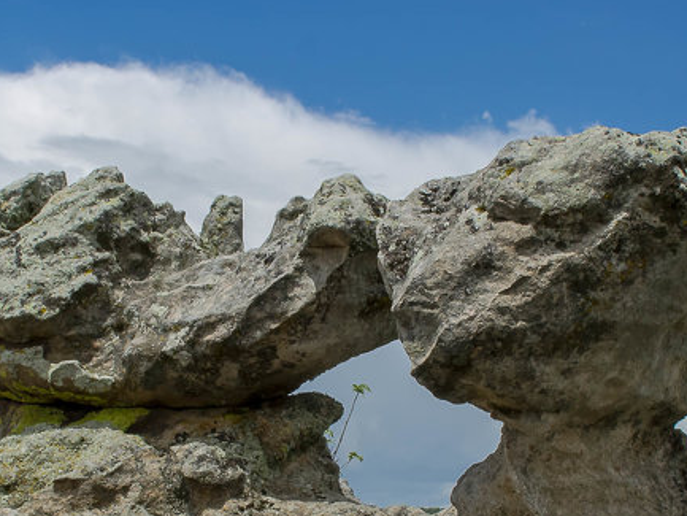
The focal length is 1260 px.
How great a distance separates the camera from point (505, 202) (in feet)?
25.4

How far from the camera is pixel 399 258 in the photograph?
8.68 metres

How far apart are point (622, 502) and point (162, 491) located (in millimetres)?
4172

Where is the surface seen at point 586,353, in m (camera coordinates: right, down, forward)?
(1.47, 0.58, 7.74)

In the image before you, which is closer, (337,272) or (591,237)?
(591,237)

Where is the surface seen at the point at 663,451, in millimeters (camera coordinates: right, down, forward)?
(2169, 1321, 8646)

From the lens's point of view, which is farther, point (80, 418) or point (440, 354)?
point (80, 418)

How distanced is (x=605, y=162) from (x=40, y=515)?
5.97 m

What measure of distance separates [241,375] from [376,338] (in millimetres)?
1250

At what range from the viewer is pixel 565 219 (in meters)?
7.58

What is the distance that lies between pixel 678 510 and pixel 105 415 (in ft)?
18.3

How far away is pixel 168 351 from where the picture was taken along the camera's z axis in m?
11.1

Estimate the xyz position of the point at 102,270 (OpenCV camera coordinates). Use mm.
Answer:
(-2307, 125, 11976)

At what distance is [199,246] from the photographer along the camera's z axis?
12.7 metres

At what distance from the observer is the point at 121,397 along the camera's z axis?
11688 mm

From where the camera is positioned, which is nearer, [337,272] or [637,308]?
[637,308]

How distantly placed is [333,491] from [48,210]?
13.2 feet

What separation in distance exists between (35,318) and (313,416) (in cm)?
275

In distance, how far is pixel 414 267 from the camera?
26.7 ft

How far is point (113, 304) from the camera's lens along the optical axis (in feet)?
39.0

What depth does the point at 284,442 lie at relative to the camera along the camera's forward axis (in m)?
11.7
